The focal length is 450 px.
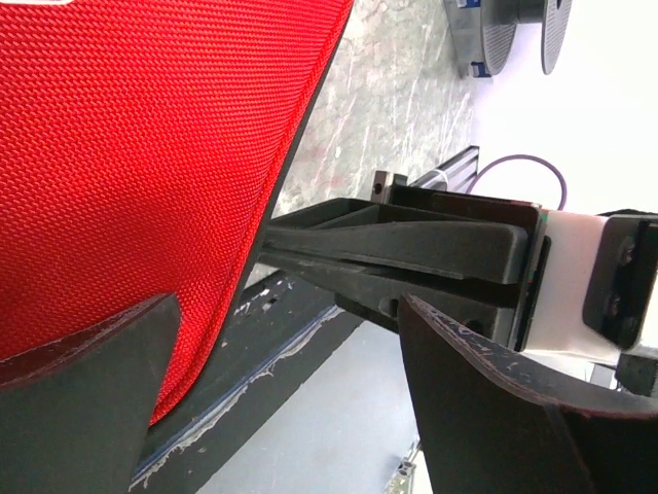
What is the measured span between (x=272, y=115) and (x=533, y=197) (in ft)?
2.375

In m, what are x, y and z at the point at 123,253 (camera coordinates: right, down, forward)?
(-0.059, 0.002, 0.122)

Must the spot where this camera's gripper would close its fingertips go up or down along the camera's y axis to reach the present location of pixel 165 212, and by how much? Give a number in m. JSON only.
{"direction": "up", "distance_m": 0.029}

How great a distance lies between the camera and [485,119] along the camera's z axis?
771mm

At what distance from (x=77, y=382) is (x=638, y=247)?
0.160 meters

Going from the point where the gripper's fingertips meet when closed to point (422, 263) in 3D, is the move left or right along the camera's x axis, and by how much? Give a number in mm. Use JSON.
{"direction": "right", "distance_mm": 53}

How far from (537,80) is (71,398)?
78.1 centimetres

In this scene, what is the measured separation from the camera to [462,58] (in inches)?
23.47

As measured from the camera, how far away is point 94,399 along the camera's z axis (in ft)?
0.304

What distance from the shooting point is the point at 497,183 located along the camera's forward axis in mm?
805

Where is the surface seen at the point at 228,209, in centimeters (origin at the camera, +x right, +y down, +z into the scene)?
(-3.5, -1.3, 15.0)

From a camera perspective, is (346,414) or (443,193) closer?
(443,193)

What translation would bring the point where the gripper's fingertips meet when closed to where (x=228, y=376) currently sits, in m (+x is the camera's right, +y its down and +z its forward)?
(-0.057, 0.075, 0.169)

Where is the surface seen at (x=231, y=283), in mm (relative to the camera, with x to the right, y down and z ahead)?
(-36, 13, 160)

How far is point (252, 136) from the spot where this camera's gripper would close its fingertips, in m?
0.057

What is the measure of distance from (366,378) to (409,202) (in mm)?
371

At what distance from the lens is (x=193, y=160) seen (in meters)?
0.134

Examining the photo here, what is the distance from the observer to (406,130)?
50.9cm

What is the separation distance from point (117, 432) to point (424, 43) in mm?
505

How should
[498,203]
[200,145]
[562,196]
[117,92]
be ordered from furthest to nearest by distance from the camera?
[562,196] → [498,203] → [200,145] → [117,92]

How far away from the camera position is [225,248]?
154 mm

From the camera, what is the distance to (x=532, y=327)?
0.182 metres

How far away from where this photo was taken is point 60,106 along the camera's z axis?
101 mm

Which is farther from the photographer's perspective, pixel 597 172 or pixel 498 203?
pixel 597 172

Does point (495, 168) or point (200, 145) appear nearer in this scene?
point (200, 145)

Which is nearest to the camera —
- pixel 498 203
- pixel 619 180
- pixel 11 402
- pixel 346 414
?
pixel 11 402

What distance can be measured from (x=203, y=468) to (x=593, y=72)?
0.720 m
